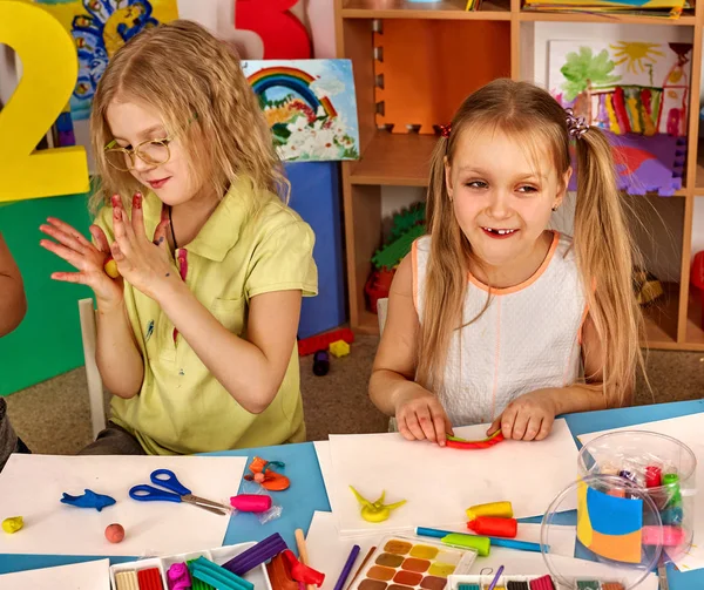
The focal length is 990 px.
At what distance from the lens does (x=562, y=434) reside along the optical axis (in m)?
1.20

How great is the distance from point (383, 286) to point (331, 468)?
1.67m

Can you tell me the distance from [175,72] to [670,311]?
1.76 m

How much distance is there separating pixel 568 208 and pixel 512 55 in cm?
42

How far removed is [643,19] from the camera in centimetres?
226

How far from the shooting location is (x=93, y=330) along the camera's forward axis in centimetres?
152

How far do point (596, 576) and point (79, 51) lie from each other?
220 centimetres

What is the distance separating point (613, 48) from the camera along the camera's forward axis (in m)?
2.64

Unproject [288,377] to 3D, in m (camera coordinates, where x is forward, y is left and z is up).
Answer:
(1.55, 0.10, -0.13)

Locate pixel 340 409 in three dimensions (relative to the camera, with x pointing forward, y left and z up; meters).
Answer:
(2.42, 0.03, -0.28)

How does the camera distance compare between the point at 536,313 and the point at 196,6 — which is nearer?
the point at 536,313

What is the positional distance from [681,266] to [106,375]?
162 centimetres

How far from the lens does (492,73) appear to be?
2783mm

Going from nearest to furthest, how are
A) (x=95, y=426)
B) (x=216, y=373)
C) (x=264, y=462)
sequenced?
1. (x=264, y=462)
2. (x=216, y=373)
3. (x=95, y=426)

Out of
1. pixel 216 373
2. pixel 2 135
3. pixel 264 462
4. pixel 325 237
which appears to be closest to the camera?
pixel 264 462

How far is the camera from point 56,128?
8.49 ft

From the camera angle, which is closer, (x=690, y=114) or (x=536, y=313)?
(x=536, y=313)

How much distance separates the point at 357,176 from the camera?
2627 millimetres

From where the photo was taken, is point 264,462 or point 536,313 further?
point 536,313

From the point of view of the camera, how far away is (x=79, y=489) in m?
1.13

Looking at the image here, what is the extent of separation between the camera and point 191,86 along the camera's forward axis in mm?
1390

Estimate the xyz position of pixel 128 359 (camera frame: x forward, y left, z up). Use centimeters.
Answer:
(147, 33, -10)

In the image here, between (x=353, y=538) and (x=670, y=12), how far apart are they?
5.61ft
